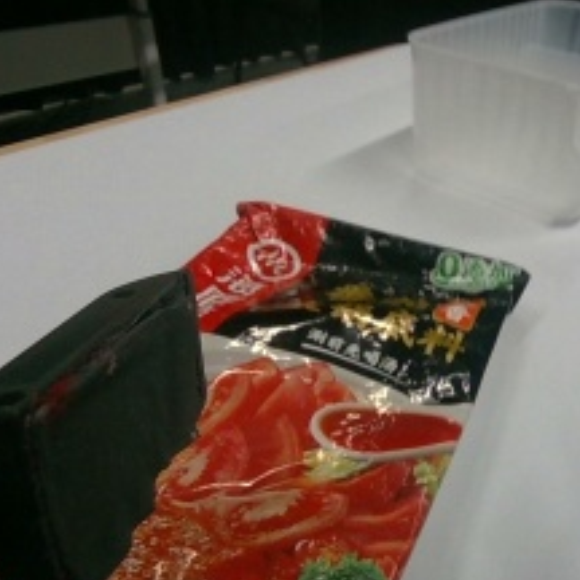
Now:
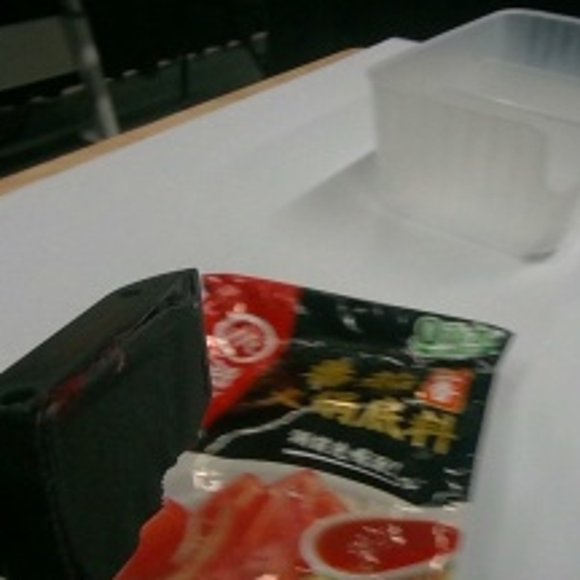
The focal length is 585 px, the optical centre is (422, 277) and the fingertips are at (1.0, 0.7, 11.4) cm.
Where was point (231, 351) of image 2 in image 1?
[259, 270]
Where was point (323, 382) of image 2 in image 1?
[345, 297]
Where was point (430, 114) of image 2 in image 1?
[465, 75]
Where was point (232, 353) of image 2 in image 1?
[260, 271]
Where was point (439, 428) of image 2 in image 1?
[450, 341]
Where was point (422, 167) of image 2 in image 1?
[456, 130]
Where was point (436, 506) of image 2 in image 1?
[439, 403]
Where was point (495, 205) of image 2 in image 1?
[523, 168]
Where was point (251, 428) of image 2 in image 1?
[273, 326]
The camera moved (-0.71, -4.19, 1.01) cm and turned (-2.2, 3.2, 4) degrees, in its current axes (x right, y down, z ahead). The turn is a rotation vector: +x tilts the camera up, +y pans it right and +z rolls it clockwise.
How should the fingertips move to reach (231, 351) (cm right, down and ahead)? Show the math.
Same point in image 1: (259, 270)
Lens distortion: small
Without the rotation = (259, 270) rotated by (2.2, -3.2, -4) degrees = (222, 260)
Shift in y = 260 − 351 = -91 px
Pixels from centre = 260 − 277 = -17 px
Depth = (focal length × move down − pixels from centre × move ahead) / shift = (585 × (-4.19) − (-17) × 1.01) / (-91) = (-2451.15 − (-17.17)) / (-91) = -2433.98 / (-91) = 26.7 cm
Right of the camera = (x − centre x) × depth / focal length = (231 − 422) × 26.7 / 585 = -8.7 cm
Down from the camera = (y − centre y) × depth / focal length = (351 − 277) × 26.7 / 585 = 3.4 cm
From the fingertips = (right, down, depth) − fingertips = (-8.7, 3.4, 26.7) − (1.0, 0.7, 11.4) = (-9.7, 2.7, 15.3) cm
Between the fingers? no
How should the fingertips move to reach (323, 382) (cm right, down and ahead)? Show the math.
Same point in image 1: (345, 297)
Lens distortion: small
Without the rotation = (345, 297) rotated by (2.2, -3.2, -4) degrees = (312, 281)
Shift in y = 281 − 382 = -101 px
Pixels from centre = 281 − 277 = 4 px
Depth = (focal length × move down − pixels from centre × move ahead) / shift = (585 × (-4.19) − 4 × 1.01) / (-101) = (-2451.15 − 4.04) / (-101) = -2455.19 / (-101) = 24.3 cm
Right of the camera = (x − centre x) × depth / focal length = (323 − 422) × 24.3 / 585 = -4.1 cm
Down from the camera = (y − centre y) × depth / focal length = (382 − 277) × 24.3 / 585 = 4.4 cm
From the fingertips = (right, down, depth) − fingertips = (-4.1, 4.4, 24.3) − (1.0, 0.7, 11.4) = (-5.1, 3.7, 12.9) cm
Between the fingers? no
